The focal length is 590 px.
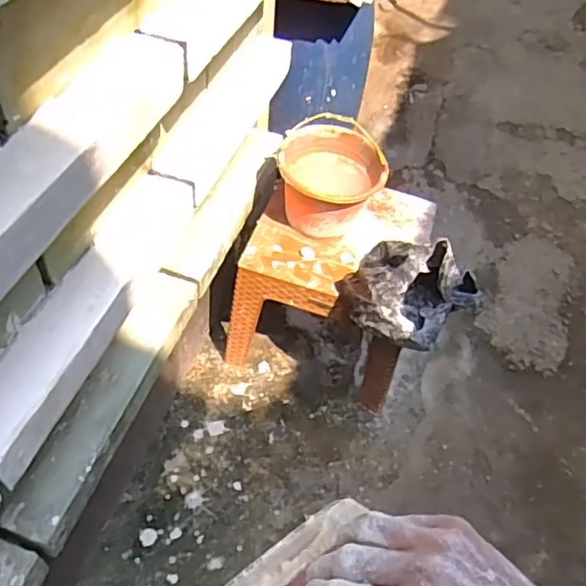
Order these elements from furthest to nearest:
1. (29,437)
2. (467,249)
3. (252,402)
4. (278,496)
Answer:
1. (467,249)
2. (252,402)
3. (278,496)
4. (29,437)

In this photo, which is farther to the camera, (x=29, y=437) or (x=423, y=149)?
(x=423, y=149)

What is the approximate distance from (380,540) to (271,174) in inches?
54.66

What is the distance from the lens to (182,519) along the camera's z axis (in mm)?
1515

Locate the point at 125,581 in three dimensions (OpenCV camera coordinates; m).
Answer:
(-0.400, 0.689, 1.406)

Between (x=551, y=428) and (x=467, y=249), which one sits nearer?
(x=551, y=428)

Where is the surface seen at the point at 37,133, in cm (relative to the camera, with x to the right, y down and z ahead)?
(-32.0, -20.0, 73.6)

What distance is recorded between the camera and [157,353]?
1.228m

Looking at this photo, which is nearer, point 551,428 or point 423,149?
point 551,428

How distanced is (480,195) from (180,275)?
1.538 meters

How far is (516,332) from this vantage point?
6.653 feet

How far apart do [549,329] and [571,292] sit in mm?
220

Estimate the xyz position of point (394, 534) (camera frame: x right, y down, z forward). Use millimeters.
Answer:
(59, 140, 341)

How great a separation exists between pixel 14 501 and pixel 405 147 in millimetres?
2122

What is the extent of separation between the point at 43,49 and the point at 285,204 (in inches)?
34.78

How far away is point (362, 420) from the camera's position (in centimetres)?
176.5

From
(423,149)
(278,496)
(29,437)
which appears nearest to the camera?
(29,437)

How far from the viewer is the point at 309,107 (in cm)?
194.9

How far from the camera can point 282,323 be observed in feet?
6.327

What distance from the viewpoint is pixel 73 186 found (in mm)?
734

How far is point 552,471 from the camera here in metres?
1.723

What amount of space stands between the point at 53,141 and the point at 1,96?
7.9cm

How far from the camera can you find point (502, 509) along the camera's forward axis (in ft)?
5.378
